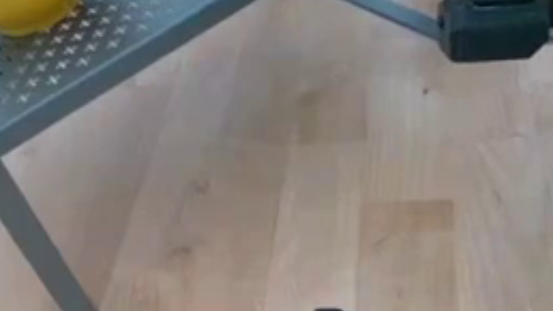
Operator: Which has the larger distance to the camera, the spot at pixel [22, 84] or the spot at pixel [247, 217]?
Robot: the spot at pixel [247, 217]
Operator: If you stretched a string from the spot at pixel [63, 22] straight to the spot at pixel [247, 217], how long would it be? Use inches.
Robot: approx. 5.9 in
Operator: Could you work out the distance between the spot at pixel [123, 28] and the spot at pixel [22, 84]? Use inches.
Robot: approx. 2.1 in
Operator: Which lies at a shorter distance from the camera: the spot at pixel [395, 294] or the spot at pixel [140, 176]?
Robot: the spot at pixel [395, 294]
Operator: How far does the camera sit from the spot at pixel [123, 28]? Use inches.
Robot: approx. 12.6 in
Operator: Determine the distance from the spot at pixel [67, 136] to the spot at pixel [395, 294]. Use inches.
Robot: approx. 10.7 in
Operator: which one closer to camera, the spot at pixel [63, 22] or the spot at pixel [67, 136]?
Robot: the spot at pixel [63, 22]
